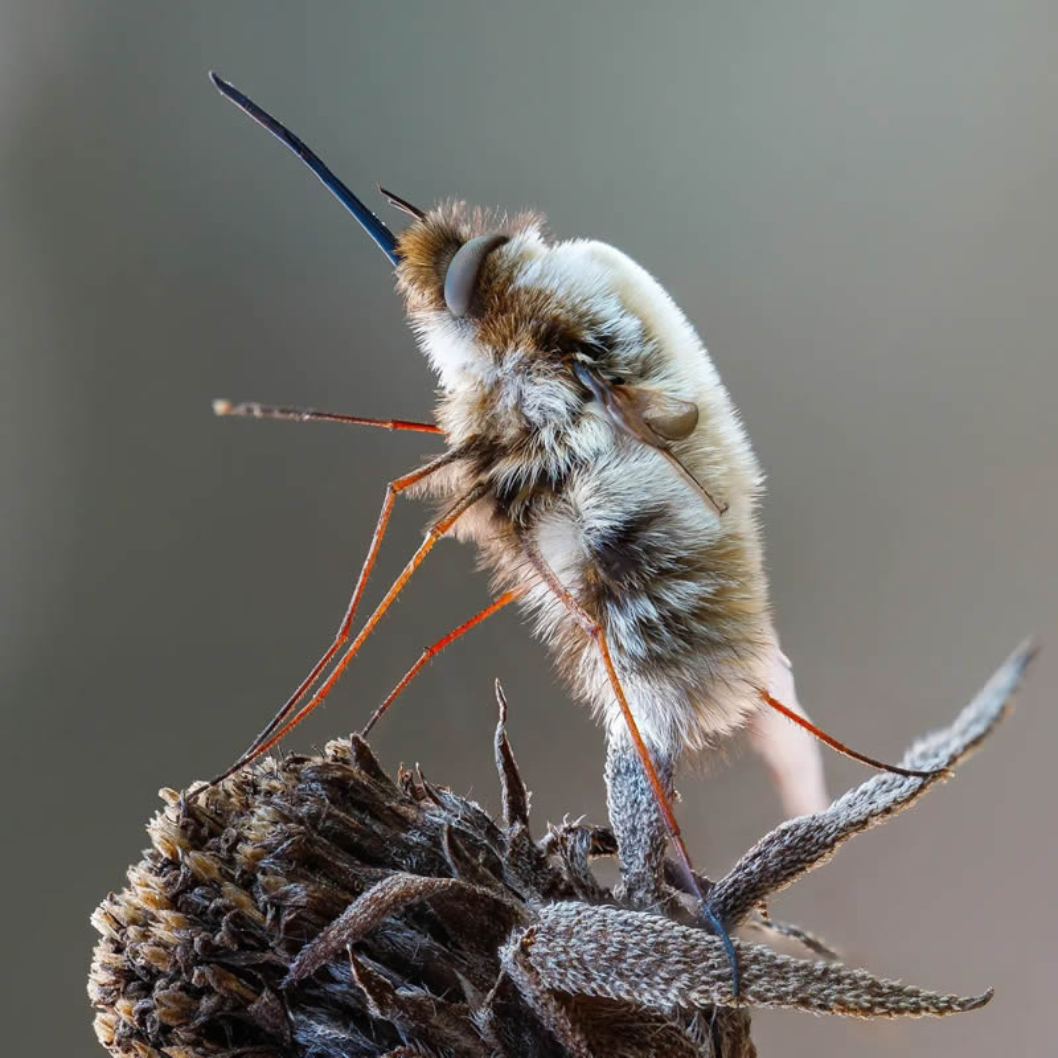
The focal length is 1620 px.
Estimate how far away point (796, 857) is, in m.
0.03
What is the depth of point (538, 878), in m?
0.03
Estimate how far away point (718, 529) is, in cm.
2.7
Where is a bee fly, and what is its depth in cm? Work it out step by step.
Pixel: (575, 497)
Edges: (212, 74), (734, 993)
Apparent span = sqrt((734 - 212)^2 + (993 - 74)^2) = 1057 px
Physical span ≈ 1.8 cm
Depth = focal length * physical span / apparent span = 1620 * 1.8 / 1057 = 2.8 cm
